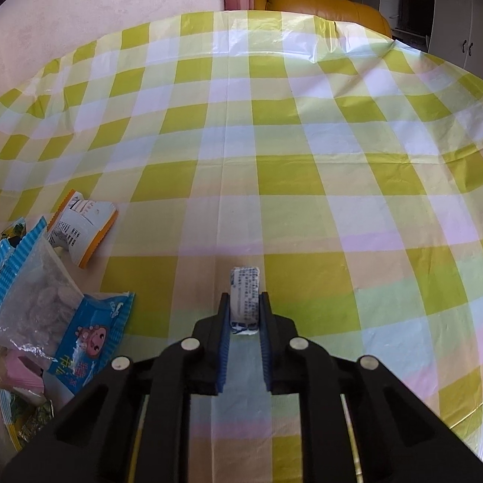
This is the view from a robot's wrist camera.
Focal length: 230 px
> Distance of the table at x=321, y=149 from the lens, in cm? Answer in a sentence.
The distance from the camera to the table at x=321, y=149 is 20.9 centimetres.
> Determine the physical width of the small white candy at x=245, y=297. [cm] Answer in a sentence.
From the image, the width of the small white candy at x=245, y=297 is estimated at 1.4 centimetres.
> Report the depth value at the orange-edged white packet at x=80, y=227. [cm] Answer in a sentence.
The camera sees the orange-edged white packet at x=80, y=227 at a depth of 14.0 centimetres.
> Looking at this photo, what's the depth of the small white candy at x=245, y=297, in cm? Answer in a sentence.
From the viewpoint of this photo, the small white candy at x=245, y=297 is 11.3 centimetres away.
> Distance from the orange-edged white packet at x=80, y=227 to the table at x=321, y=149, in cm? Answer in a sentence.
As the crow flies, the table at x=321, y=149 to the orange-edged white packet at x=80, y=227 is 22.9 centimetres.
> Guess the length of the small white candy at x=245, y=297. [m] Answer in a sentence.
In the real world, the longest dimension of the small white candy at x=245, y=297 is about 0.035 metres.
